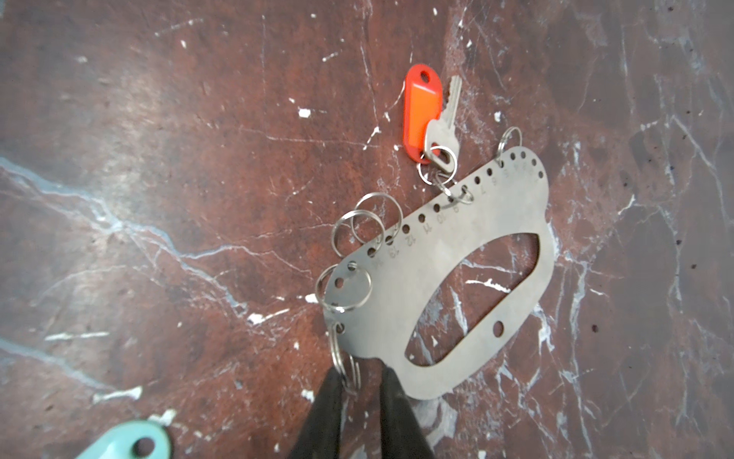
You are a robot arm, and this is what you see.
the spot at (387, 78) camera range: 12.8 centimetres
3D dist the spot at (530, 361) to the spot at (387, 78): 16.3 centimetres
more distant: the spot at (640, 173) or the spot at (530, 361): The spot at (640, 173)
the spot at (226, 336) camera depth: 9.4 centimetres
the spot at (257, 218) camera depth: 10.1 centimetres
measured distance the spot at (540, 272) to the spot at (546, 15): 16.4 centimetres
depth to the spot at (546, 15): 17.7 centimetres
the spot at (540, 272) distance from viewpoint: 15.3 centimetres
